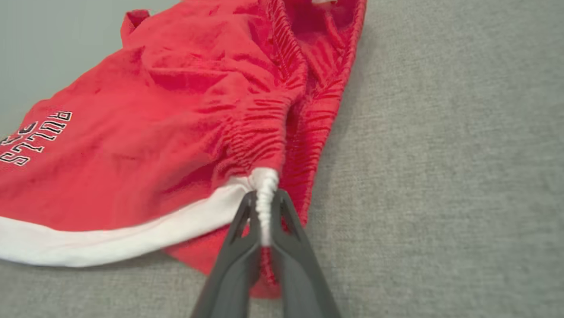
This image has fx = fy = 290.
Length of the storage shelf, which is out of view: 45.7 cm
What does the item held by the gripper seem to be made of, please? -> Soft fabric
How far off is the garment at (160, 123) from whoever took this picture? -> 0.147 metres
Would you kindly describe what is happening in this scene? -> A dark two-jawed gripper is pinching the edge of a piece of clothing. The clothing is bunched and partly folded, with printed lettering on one side. It lies on a plain, textured surface.
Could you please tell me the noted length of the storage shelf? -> The storage shelf's noted length is 45.7 cm.
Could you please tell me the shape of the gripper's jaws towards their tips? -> Narrow and tapered
